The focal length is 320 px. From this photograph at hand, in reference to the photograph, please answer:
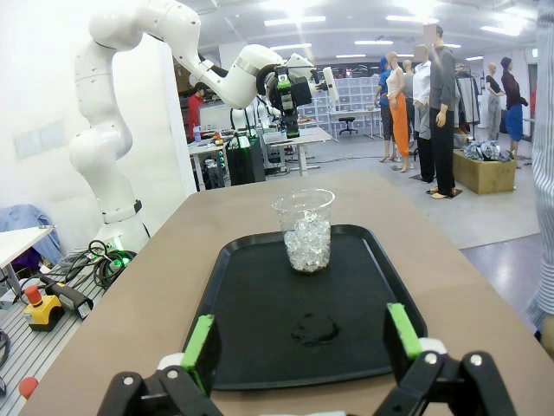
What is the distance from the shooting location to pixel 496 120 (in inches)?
159.50

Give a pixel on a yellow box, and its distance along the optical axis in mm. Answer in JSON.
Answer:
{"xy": [35, 305], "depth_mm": 564}

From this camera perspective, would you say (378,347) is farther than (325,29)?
No

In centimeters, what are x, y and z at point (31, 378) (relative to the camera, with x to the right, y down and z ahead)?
(-33.2, 22.1, 30.2)

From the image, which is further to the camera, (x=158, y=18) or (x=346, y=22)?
(x=346, y=22)

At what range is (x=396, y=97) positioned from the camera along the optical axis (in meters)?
3.62

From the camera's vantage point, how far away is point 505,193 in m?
2.77

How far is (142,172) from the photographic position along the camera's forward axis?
1.87 m

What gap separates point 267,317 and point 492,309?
268mm

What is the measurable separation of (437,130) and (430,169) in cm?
70.0

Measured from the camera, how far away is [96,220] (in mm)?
2076

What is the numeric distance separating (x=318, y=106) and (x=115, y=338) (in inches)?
221.20

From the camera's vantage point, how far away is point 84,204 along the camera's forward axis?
6.628 feet

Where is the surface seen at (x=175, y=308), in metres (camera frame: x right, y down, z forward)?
(-0.132, 0.124, 0.409)

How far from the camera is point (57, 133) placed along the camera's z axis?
1814 mm

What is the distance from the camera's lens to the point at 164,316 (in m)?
0.40

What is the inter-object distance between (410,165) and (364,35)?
277.2cm

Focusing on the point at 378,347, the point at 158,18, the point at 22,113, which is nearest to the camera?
the point at 378,347
